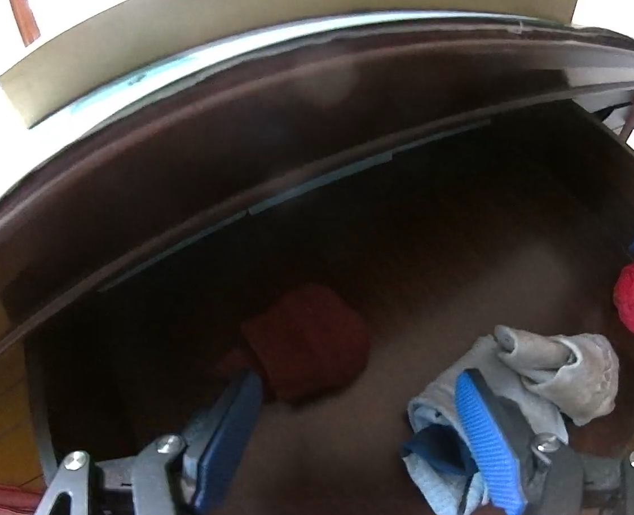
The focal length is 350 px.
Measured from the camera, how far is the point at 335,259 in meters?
0.263

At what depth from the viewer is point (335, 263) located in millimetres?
260

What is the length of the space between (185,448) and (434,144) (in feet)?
1.116

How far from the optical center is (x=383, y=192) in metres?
0.299

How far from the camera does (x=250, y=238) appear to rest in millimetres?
283

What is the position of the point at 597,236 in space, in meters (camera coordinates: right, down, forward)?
(0.251, -0.026, 0.242)

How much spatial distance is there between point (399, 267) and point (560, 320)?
0.434 feet

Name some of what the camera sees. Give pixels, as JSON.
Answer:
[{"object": "shallow tan tray", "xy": [277, 2]}]

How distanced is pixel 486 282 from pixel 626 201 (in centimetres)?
14.6

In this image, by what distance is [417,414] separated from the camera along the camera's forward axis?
0.566 feet

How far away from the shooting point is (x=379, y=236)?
271mm

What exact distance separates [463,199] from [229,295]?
0.212 meters

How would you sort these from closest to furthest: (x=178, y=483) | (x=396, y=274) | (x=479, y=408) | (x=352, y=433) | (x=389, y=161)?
(x=178, y=483)
(x=479, y=408)
(x=352, y=433)
(x=396, y=274)
(x=389, y=161)

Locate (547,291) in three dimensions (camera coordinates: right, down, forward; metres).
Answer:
(0.177, 0.023, 0.227)

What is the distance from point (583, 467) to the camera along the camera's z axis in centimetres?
5.2

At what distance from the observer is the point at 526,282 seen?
23.5 centimetres

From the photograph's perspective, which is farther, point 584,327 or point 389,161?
point 389,161

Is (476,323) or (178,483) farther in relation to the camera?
(476,323)
